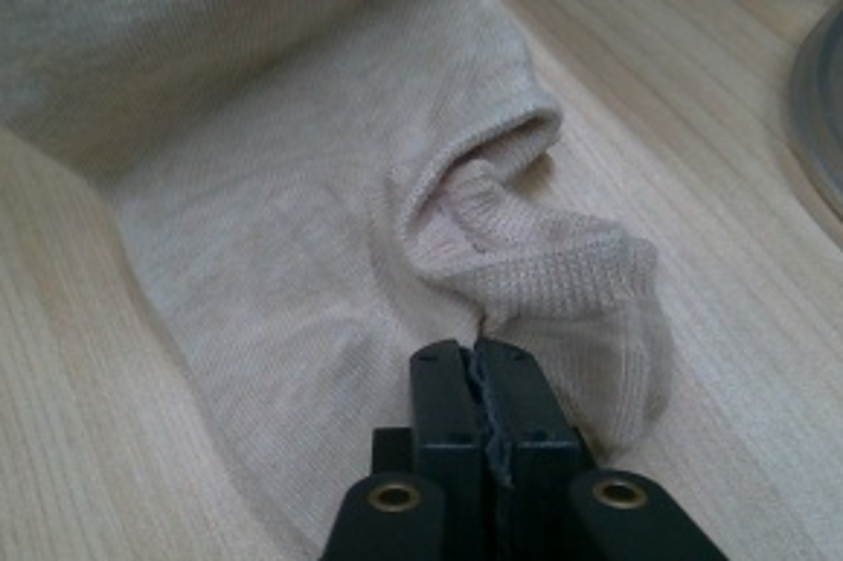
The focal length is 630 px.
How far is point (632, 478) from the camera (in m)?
0.061
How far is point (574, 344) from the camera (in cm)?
9.7
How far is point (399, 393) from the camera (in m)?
0.103
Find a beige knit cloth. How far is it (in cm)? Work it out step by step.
Position in the image: (297, 135)
Endpoints: (152, 303), (518, 40)
Apparent size = sqrt((518 - 152)^2 + (303 - 40)^2) = 451 px
Physical size ≈ 8.8 cm
Distance = focal length * physical size / apparent size = 630 * 8.8 / 451 = 12.3 cm
